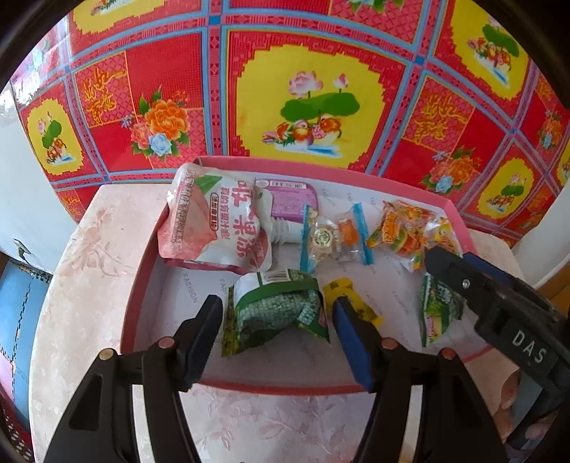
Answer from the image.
The surface at x=154, y=176 and the pink box seen at x=143, y=284: distance? Report lengths in centimeters. Tell me briefly.
~13.7 centimeters

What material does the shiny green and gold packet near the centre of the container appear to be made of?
Thin plastic or foil wrapper

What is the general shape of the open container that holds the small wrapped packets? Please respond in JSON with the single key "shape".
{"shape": "rectangular with rounded corners"}

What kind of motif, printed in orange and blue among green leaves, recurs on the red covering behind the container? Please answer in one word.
Flowers

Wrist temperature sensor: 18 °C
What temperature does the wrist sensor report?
18 °C

